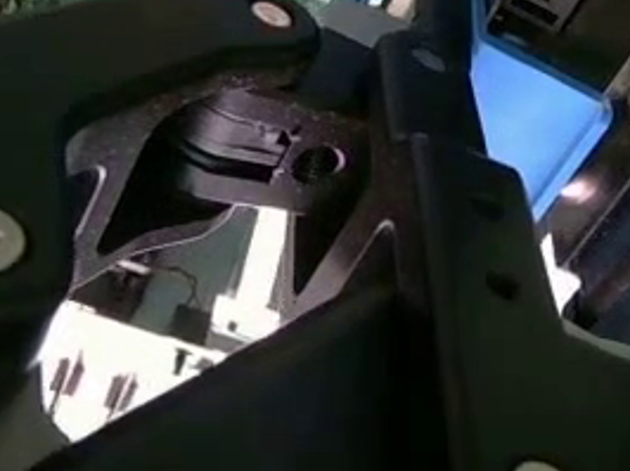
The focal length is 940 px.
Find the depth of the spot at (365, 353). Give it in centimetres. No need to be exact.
Its depth is about 8 centimetres.
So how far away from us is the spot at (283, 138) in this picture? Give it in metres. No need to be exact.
0.11 metres from the camera.
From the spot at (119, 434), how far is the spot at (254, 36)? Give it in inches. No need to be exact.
~2 inches
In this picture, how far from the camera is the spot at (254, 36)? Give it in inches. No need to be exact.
It's about 4 inches away.
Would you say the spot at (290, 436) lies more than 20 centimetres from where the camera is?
No
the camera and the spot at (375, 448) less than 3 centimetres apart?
No
